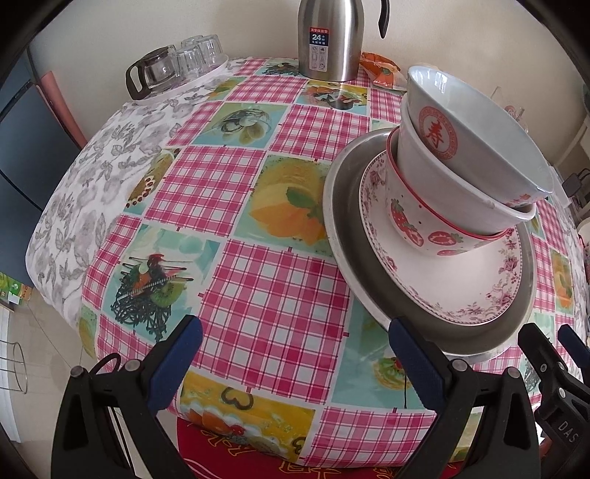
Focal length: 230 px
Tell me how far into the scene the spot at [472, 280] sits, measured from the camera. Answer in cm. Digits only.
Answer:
15.3
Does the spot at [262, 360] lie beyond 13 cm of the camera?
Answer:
Yep
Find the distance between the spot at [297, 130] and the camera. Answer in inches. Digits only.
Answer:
11.0
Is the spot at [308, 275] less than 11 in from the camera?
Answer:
Yep
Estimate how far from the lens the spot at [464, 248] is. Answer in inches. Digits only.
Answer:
4.7
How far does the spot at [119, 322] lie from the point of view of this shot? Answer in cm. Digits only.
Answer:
17.4
